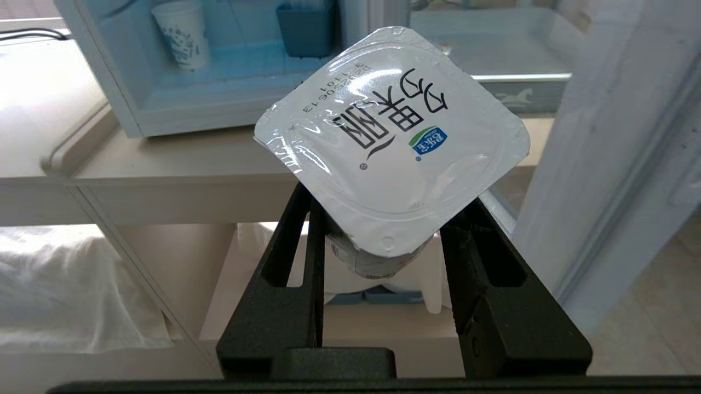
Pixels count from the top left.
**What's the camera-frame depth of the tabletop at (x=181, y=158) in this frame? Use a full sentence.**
The tabletop at (x=181, y=158) appears at a camera distance of 495mm.

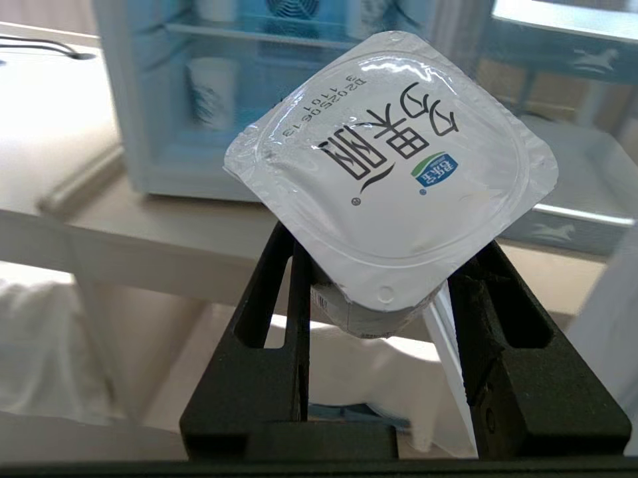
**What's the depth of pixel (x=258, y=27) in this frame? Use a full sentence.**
Pixel (x=258, y=27) appears at a camera distance of 631mm.

